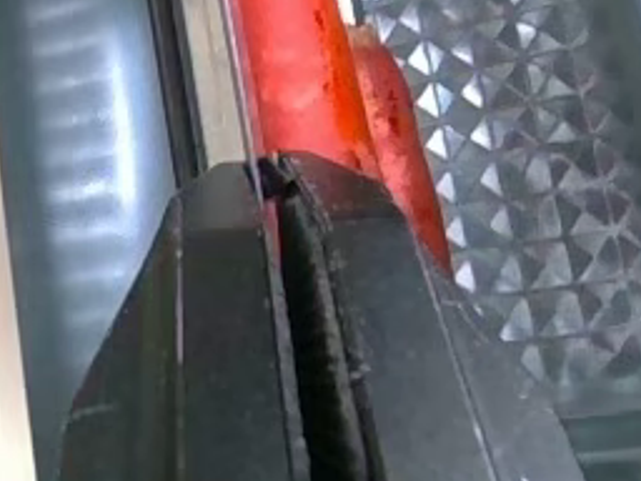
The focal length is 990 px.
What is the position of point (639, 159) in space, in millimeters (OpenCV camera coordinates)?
(93, -25, 305)

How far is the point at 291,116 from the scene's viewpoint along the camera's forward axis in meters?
0.109

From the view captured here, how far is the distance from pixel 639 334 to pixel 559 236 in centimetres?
3.5

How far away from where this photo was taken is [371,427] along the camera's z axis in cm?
6.3

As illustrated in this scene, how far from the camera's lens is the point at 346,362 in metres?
0.067

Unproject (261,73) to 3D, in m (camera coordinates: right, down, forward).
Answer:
(-0.007, -0.019, 0.109)

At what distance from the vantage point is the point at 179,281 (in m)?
0.073

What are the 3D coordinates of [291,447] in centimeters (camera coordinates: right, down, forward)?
(-0.2, 1.2, 6.3)

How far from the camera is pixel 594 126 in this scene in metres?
0.310

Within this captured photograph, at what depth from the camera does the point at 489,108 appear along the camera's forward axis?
0.319m

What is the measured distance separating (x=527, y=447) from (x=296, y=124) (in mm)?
52

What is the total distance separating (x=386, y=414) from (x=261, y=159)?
41mm

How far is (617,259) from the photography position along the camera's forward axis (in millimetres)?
306

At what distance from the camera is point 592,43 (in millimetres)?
310

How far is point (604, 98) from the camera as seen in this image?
30.9 cm
